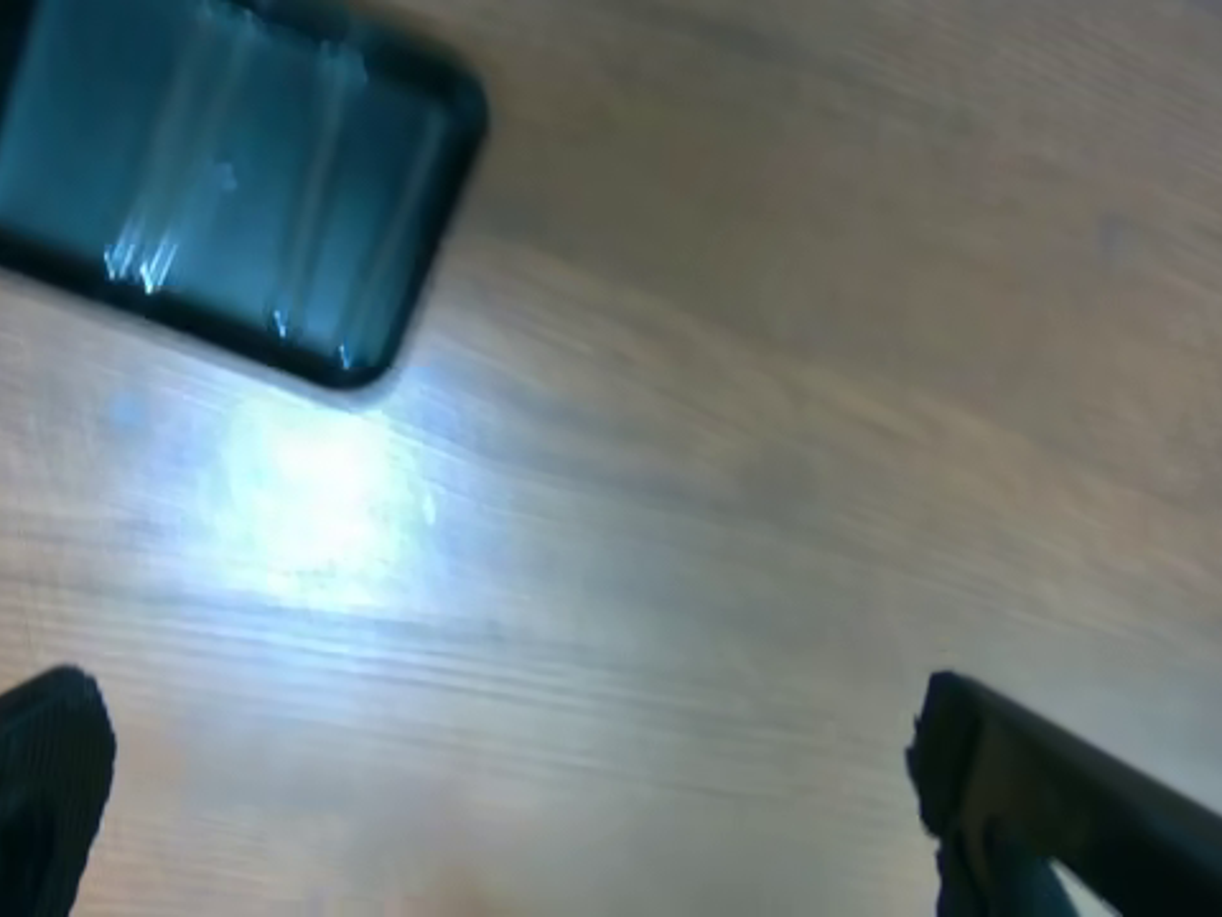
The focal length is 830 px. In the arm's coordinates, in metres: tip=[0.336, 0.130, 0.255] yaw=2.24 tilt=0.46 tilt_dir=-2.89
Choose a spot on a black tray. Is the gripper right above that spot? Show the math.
Black tray: pixel (187, 154)
Spot straight below the gripper: (437, 423)
Error right in the picture ≈ -0.095 m
Error up in the picture ≈ 0.111 m
Picture right, in the arm's axes = (cos(yaw), sin(yaw)) = (cos(2.24), sin(2.24)) = (-0.620, 0.784)
Picture up, in the arm's axes = (-sin(yaw), cos(yaw)) = (-0.784, -0.620)
Move = error right × picture right + error up × picture up = -0.095 × (-0.620, 0.784) + 0.111 × (-0.784, -0.620) = (-0.028, -0.143) m
Goal = tip + move = (0.336, 0.130) + (-0.028, -0.143) = (0.308, -0.013) m
Distance to move = √((-0.028)² + (-0.143)²) = 0.146 m
Lined up (within 0.02 m)? 0.146 ≥ 0.02, so no
